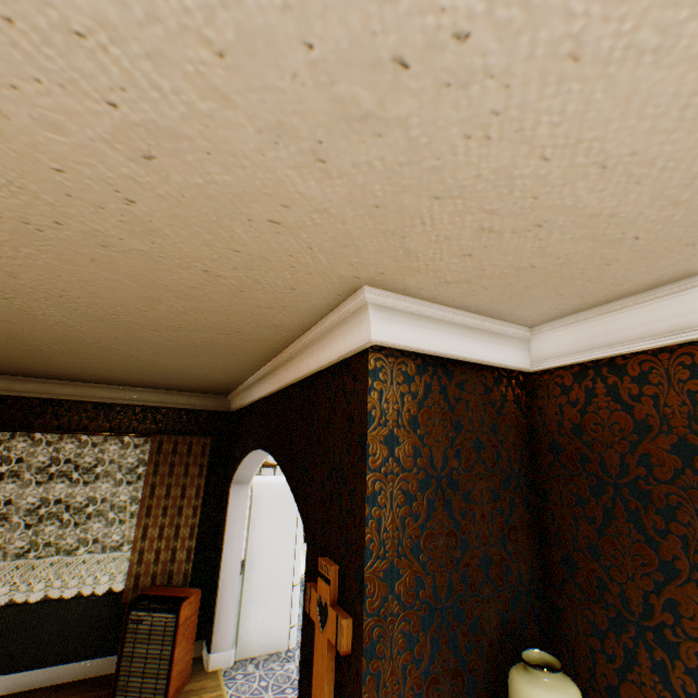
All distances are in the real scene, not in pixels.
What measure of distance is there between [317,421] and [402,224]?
1.34 m

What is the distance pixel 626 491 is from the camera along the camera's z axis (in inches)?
59.9

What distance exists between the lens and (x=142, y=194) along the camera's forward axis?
100 cm

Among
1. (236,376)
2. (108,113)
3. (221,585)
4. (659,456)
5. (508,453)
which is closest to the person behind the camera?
(108,113)

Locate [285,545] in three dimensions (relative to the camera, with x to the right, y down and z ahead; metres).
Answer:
(-0.88, 2.71, 4.80)

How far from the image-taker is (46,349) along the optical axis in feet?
9.18

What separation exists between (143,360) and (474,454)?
279 centimetres

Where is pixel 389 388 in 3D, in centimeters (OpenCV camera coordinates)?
(19, 19, 164)

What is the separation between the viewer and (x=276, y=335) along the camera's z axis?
223 cm

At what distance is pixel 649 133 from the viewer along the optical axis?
75 centimetres

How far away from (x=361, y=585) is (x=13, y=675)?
15.9 ft

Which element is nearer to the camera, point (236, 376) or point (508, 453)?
point (508, 453)

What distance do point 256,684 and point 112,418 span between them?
352cm

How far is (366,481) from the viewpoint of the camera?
1484mm

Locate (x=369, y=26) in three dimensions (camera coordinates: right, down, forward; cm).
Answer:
(3, -54, 58)

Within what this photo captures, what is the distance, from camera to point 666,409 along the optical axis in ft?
4.72

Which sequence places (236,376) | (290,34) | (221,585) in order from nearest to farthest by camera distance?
(290,34) < (236,376) < (221,585)

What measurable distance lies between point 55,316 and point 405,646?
8.07 feet

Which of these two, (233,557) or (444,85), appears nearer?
(444,85)

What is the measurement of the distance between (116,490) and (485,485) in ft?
15.3

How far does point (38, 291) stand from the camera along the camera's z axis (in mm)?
1690

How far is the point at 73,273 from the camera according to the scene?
1.49 metres
